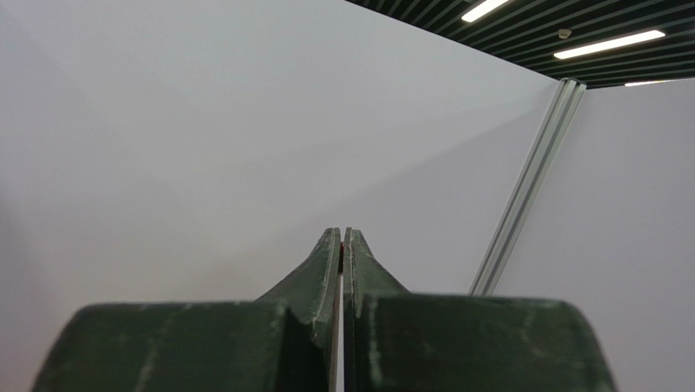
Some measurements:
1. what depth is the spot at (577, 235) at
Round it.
59 cm
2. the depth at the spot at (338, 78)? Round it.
61 cm
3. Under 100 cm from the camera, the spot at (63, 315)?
Yes
